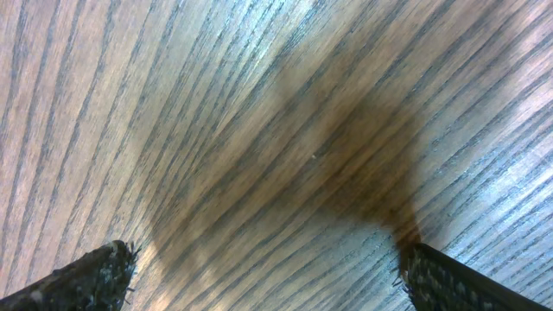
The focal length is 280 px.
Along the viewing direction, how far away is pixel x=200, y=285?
118 mm from the camera.
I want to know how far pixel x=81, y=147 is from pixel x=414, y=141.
About 119 mm apart.
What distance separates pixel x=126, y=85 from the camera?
About 96 mm.
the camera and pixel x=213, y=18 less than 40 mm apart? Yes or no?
No
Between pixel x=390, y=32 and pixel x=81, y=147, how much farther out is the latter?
by 31 mm
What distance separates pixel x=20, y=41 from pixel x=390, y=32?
I get 124 mm.
